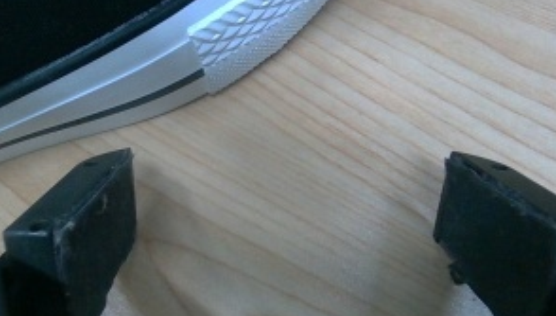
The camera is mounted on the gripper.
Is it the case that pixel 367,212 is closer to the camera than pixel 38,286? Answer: No.
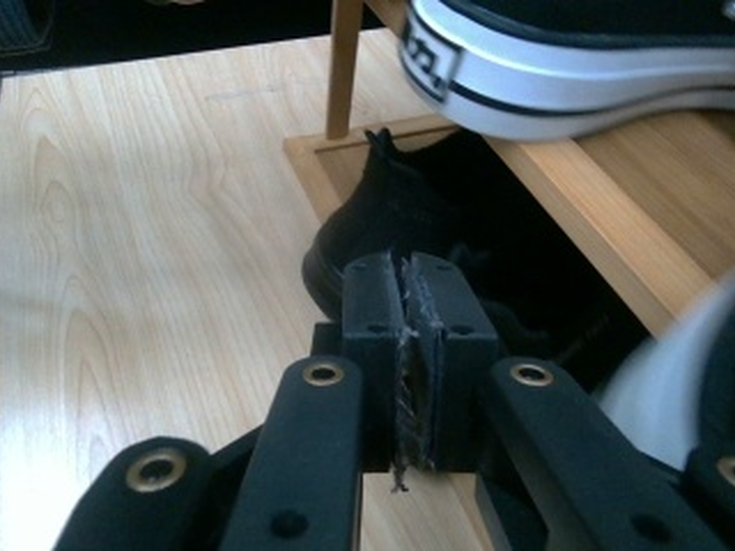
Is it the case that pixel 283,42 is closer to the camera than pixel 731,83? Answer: No.
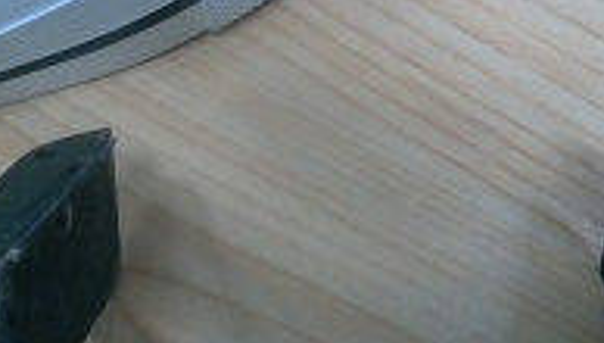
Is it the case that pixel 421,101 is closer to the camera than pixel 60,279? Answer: No.
